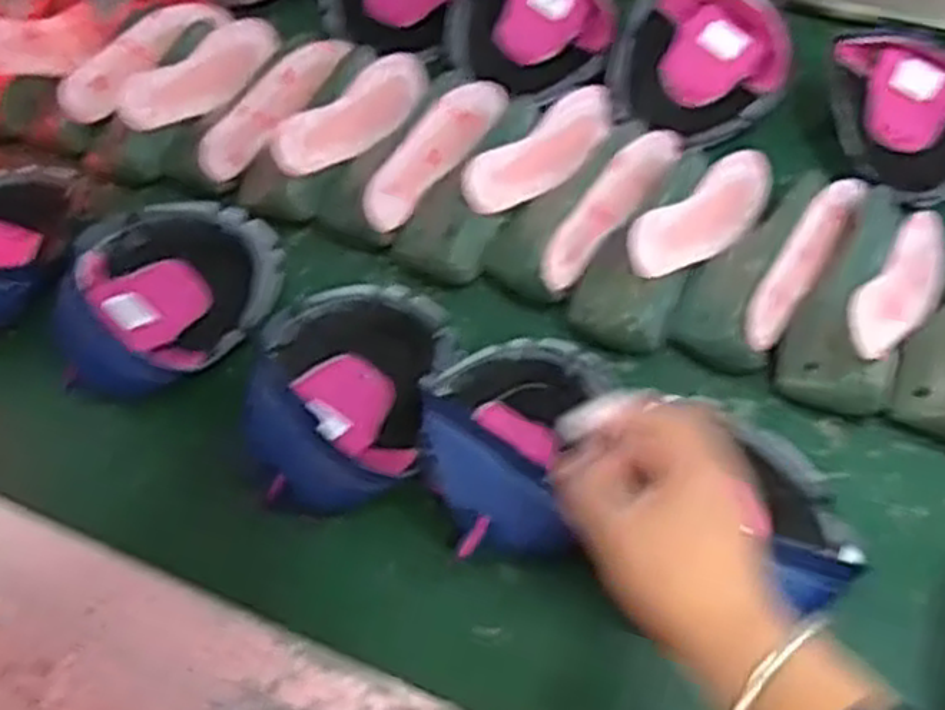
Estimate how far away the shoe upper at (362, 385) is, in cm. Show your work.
Endpoints: (345, 286), (345, 512)
Actual size ≈ 16.7 cm
Size in pixels = 512 - 286 = 226 px
Focal length ≈ 1000 px
Distance = focal length × actual size / size in pixels = 1000 × 16.7 / 226 = 73.9 cm
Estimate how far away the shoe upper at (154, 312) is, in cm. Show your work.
Endpoints: (55, 294), (280, 293)
Actual size ≈ 18.3 cm
Size in pixels = √((280 - 55)² + (294 - 293)²) = 225 px
Distance = focal length × actual size / size in pixels = 1000 × 18.3 / 225 = 81.3 cm
